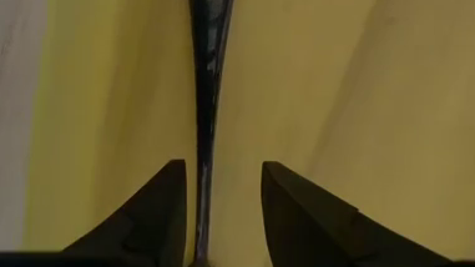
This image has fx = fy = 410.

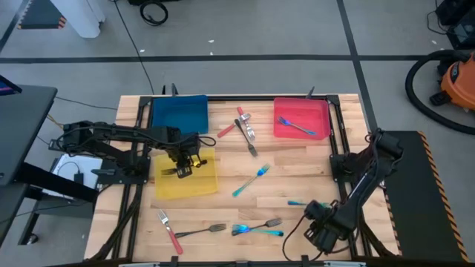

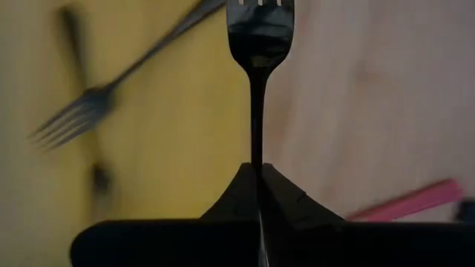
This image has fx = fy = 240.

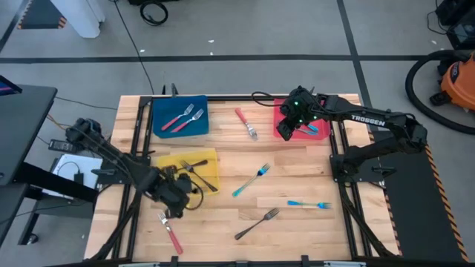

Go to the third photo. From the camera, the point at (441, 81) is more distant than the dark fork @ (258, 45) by 12.5 centimeters.
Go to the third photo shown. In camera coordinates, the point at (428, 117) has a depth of 22.2 centimeters.
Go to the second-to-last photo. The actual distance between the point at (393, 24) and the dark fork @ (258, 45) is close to 18.4 centimeters.
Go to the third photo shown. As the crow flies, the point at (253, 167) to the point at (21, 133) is 24.6 centimeters.
